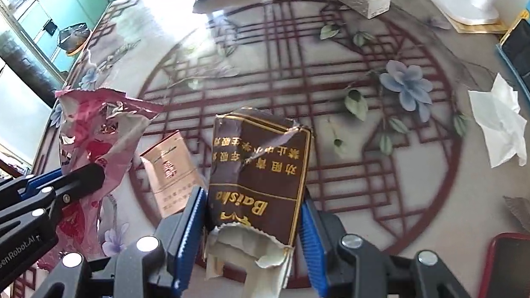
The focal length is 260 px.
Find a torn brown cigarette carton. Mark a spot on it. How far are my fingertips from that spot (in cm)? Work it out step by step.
Where the fingertips would meet: pixel (252, 198), depth ≈ 12.9 cm
Torn brown cigarette carton: pixel (260, 150), depth ≈ 11.7 cm
Ahead = object depth − fingertip depth = 11.7 − 12.9 = -1.2 cm
Right of the fingertips ≈ 0.3 cm
Down from the fingertips ≈ -2.6 cm
Distance = √(ahead² + right² + down²) = √((-1.2)² + 0.3² + (-2.6)²) = 2.9 cm
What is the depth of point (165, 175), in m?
0.26
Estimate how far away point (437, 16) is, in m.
0.34
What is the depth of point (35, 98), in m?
1.44
